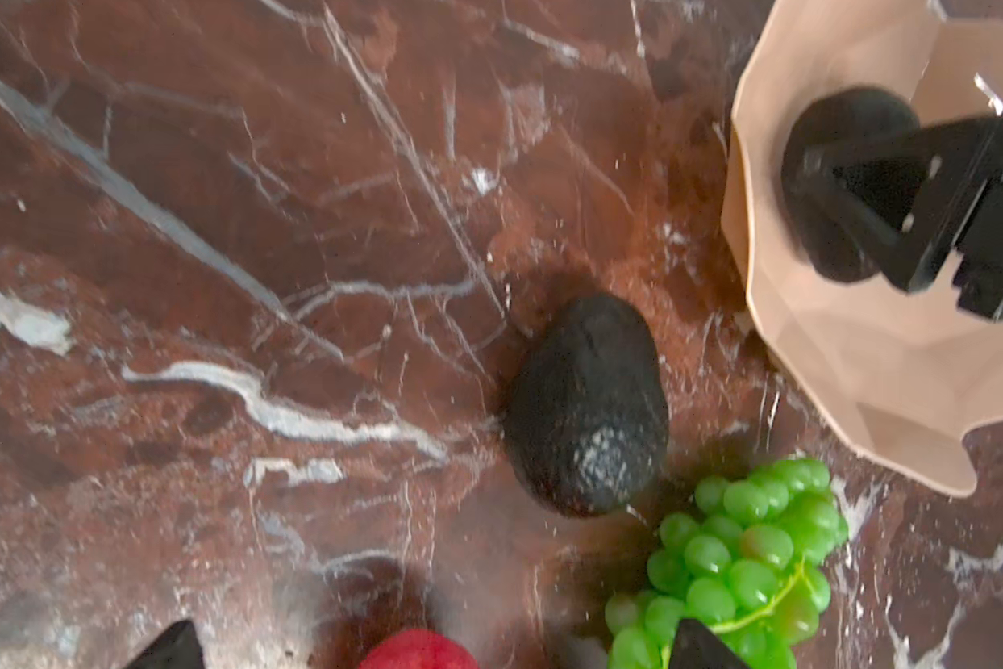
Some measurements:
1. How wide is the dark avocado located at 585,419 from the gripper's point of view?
Roughly 62 mm.
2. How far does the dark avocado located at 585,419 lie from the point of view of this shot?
Roughly 197 mm.
